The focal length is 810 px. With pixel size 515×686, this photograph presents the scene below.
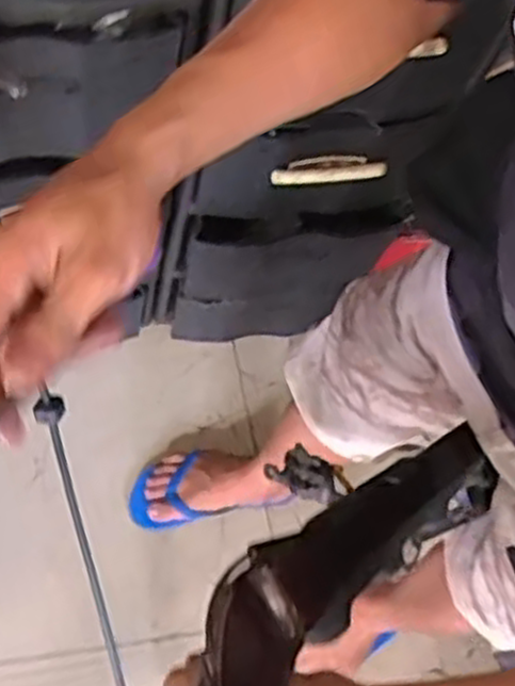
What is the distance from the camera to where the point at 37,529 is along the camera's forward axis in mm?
1298

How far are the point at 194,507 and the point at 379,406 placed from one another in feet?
1.92

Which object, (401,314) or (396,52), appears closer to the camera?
(396,52)

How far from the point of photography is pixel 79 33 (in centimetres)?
67.9

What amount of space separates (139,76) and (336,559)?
466mm

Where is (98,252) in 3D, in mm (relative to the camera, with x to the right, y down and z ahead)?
(-72, -41, 357)

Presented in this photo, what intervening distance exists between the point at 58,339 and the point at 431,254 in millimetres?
410

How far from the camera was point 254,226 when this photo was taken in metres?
1.09

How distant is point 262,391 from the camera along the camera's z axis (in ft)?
4.74

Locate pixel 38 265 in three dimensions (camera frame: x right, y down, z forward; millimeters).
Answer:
(-100, -35, 358)

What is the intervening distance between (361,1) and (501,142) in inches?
8.38

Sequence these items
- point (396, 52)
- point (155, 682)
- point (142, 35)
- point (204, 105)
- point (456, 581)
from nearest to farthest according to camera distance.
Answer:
1. point (204, 105)
2. point (396, 52)
3. point (142, 35)
4. point (456, 581)
5. point (155, 682)

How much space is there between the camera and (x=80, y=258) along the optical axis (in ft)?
1.15

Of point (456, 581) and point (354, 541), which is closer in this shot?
point (354, 541)

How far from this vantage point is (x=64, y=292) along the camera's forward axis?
0.35 metres

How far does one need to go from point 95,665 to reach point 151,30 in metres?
0.95

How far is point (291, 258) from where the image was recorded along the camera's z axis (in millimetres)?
1167

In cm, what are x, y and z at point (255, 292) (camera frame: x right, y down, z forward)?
(-0.5, -7.8, 122.0)

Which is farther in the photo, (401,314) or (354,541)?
(401,314)

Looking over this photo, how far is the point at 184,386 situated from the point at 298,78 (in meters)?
1.02

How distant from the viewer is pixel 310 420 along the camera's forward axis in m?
0.93

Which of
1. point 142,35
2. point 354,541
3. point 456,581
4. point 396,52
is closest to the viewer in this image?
point 396,52

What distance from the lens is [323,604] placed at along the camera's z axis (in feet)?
1.64
